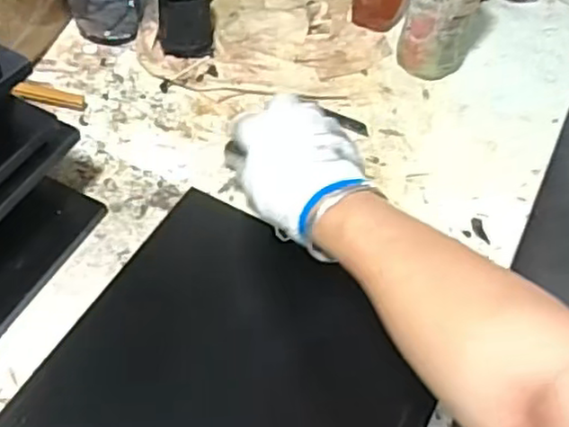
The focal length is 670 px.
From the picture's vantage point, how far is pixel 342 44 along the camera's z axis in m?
0.797

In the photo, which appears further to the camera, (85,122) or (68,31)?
(68,31)

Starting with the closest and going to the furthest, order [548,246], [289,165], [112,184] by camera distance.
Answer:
[289,165] < [112,184] < [548,246]

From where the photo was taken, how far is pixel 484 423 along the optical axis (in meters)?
0.319

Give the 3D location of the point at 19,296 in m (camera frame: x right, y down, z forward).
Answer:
(-0.215, 0.067, 0.529)

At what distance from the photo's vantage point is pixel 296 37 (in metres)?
0.787

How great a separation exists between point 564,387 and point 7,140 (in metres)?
0.409

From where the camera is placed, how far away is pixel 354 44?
0.801 meters

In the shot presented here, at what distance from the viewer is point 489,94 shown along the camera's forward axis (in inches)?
31.16

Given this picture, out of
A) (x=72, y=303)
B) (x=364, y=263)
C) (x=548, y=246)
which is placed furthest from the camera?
(x=548, y=246)

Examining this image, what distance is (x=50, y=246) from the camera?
22.13 inches

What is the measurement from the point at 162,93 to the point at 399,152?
0.262 meters

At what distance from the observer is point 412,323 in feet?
1.203

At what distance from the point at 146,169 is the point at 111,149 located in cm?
4.3

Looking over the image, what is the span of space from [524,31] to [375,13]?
8.06 inches

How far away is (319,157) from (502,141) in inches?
12.55

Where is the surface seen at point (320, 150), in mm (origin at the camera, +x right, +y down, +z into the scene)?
(25, -46, 489)

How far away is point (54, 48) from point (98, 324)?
397mm

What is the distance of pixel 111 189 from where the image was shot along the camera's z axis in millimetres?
617

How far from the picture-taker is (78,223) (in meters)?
0.582

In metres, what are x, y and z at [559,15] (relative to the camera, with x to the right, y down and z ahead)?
(0.354, -0.256, 0.907)

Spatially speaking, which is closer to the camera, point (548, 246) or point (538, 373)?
point (538, 373)
